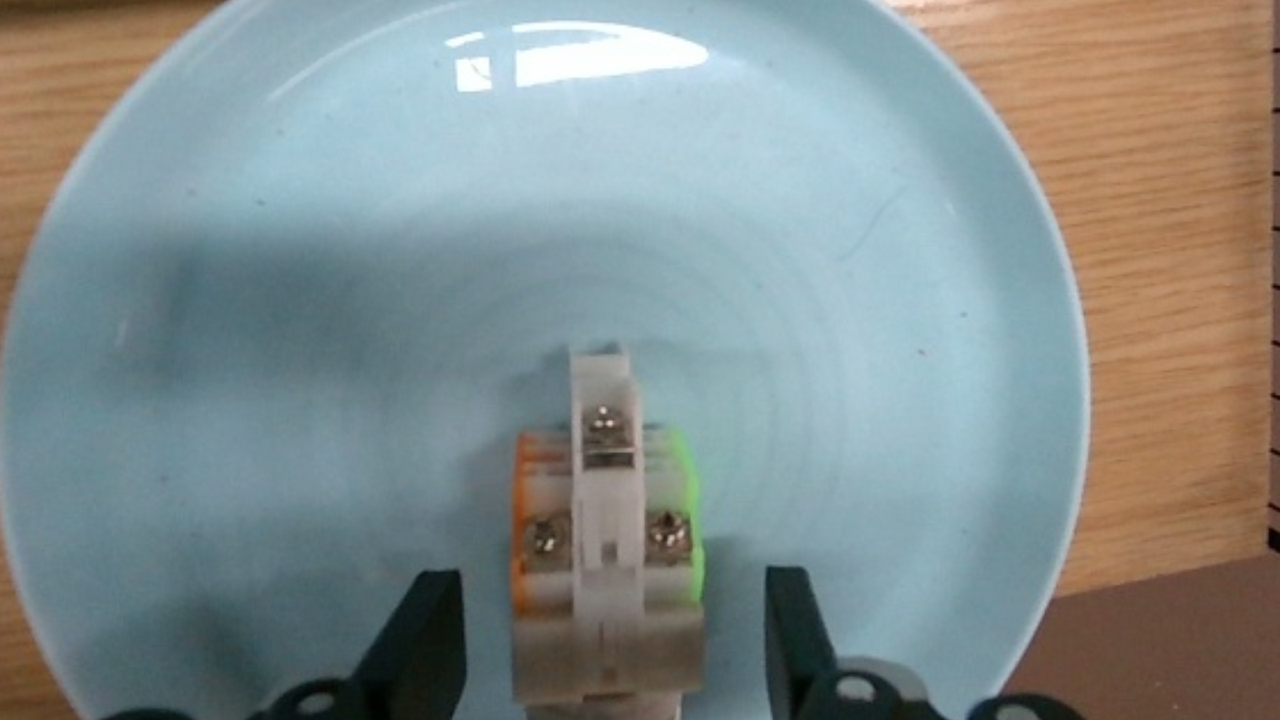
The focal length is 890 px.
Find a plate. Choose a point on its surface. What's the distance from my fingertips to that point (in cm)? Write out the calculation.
Where the fingertips would meet: pixel (614, 614), depth ≈ 16.4 cm
Plate: pixel (549, 179), depth ≈ 16.1 cm
Ahead = object depth - fingertip depth = 16.1 - 16.4 = -0.3 cm
Right of the fingertips ≈ -1.1 cm
Down from the fingertips ≈ -8.0 cm
Distance = √(ahead² + right² + down²) = √((-0.3)² + (-1.1)² + (-8.0)²) = 8.1 cm
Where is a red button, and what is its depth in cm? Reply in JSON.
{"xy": [606, 522], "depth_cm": 13.9}
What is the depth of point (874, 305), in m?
0.17
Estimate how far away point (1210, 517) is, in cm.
20.0
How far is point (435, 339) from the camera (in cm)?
16.3
